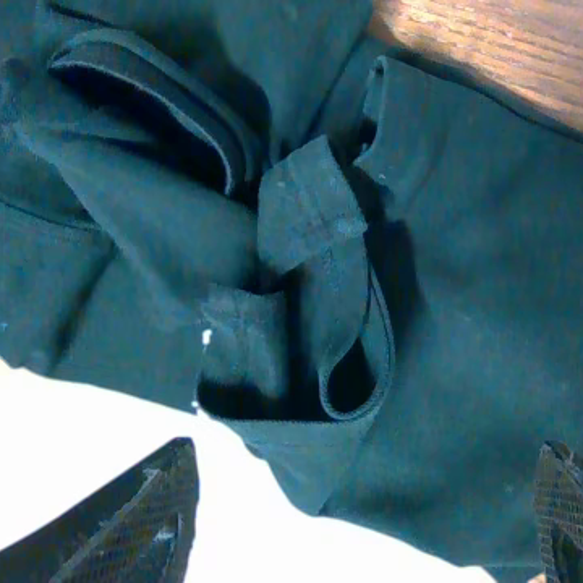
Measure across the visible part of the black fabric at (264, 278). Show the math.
Real span ≈ 17.3 cm
Opposite edges: (202, 405), (381, 44)
Span in the image = √((381 − 202)² + (405 − 44)²) = 403 px
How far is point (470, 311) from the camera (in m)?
0.23
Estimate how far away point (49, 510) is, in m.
0.28
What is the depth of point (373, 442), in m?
0.24
